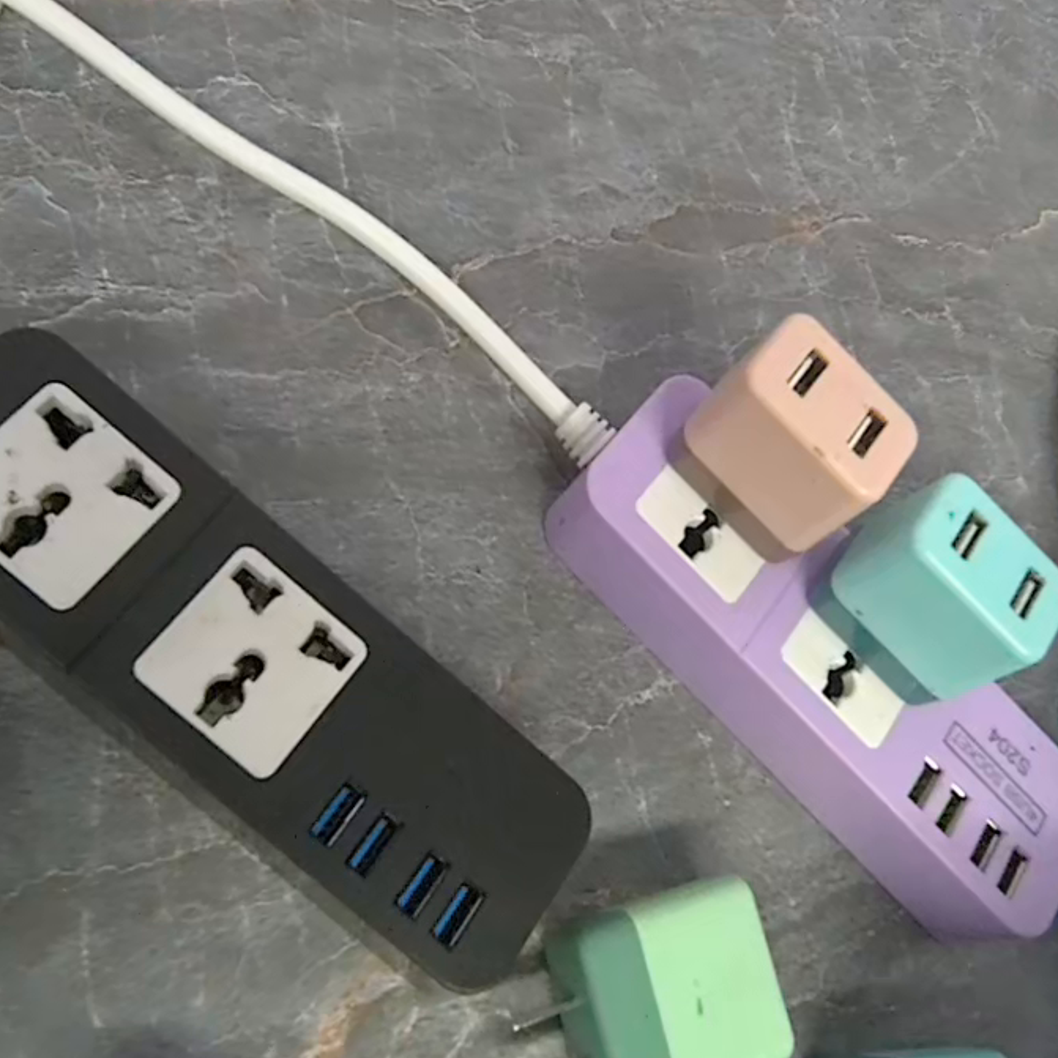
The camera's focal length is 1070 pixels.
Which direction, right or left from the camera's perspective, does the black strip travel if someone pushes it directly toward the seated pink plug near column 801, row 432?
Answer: right
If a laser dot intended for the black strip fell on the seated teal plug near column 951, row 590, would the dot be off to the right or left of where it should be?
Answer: right
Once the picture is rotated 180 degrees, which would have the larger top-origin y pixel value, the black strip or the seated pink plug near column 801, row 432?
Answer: the seated pink plug
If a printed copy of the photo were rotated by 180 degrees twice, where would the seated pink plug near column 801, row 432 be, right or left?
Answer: right
